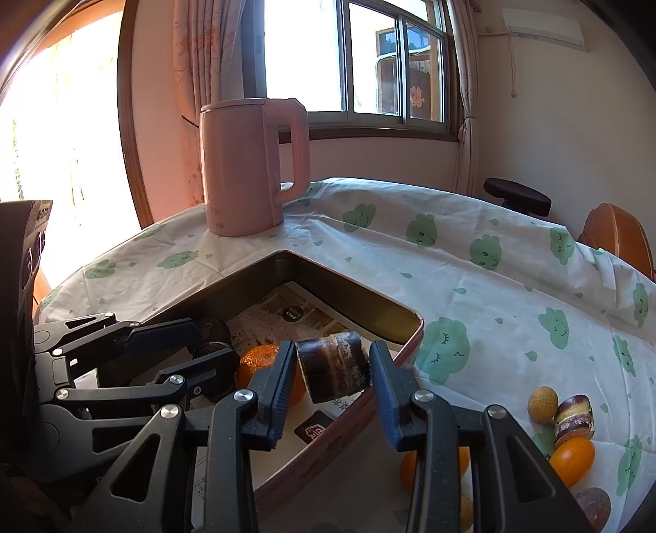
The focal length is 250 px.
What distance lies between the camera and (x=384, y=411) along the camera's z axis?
0.079 m

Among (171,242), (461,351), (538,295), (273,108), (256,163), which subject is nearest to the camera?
(461,351)

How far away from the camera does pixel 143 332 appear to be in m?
0.125

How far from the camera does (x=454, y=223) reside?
11.91 inches

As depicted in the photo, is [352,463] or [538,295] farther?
[538,295]

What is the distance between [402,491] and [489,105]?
2654 millimetres

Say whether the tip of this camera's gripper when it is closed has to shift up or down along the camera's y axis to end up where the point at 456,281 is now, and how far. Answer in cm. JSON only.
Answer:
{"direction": "up", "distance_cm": 3.8}

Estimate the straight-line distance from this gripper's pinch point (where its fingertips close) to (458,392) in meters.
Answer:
0.101

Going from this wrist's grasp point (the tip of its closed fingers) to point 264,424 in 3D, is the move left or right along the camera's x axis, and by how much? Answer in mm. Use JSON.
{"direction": "left", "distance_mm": 22}

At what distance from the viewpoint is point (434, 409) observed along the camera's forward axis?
66 millimetres

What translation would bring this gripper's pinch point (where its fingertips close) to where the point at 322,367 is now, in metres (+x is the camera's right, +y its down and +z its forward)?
(-0.005, 0.000, -0.025)

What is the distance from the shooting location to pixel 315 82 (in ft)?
3.406

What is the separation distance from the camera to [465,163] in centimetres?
180.2

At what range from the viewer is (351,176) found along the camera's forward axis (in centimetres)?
135.7

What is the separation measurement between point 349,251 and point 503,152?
2373 mm

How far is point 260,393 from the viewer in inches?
3.15

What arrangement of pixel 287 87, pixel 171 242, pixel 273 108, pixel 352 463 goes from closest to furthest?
pixel 352 463 < pixel 273 108 < pixel 171 242 < pixel 287 87

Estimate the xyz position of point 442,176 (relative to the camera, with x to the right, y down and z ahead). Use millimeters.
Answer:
(940, -896, 1844)

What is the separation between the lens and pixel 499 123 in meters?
1.558

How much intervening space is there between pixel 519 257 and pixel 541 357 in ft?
0.479

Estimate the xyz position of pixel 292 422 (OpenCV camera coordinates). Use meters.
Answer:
(-0.024, 0.089, 0.141)

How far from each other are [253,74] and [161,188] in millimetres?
628

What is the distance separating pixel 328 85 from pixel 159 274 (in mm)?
1363

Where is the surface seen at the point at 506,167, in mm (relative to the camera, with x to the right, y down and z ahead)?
(1619, -1061, 1722)

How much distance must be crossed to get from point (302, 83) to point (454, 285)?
1.311 metres

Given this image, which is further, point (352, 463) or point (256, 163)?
point (256, 163)
